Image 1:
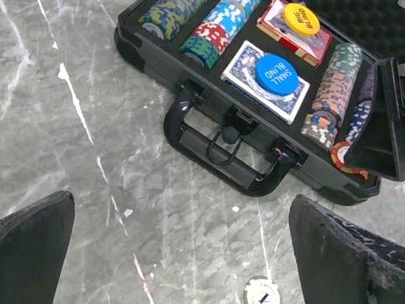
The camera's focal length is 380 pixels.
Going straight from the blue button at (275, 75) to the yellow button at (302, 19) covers 0.11 m.
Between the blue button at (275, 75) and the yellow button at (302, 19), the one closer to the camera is the blue button.
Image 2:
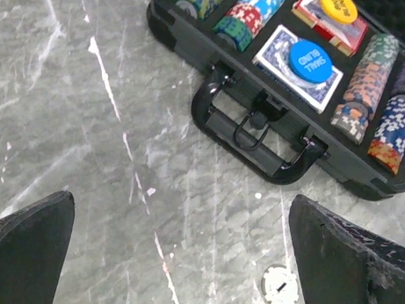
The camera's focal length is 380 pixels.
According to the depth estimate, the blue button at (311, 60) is 0.39 m from the camera.
